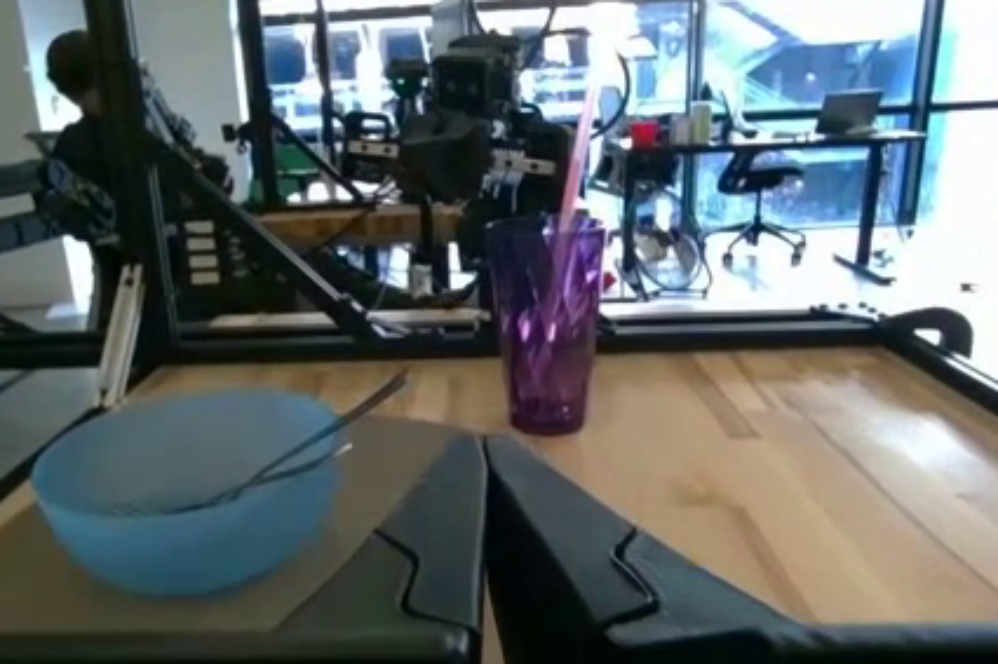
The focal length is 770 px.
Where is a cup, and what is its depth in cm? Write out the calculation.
Location: (545, 256)
Opposite edges: (545, 219), (545, 432)
Size in pixels = 432 - 219 = 213 px
Actual size ~ 16.1 cm
Distance = focal length * actual size / size in pixels = 770 * 16.1 / 213 = 58.2 cm
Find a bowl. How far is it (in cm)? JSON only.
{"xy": [170, 451], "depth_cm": 49.5}
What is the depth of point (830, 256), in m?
4.465
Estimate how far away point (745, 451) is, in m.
0.541
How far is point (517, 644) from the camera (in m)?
0.084
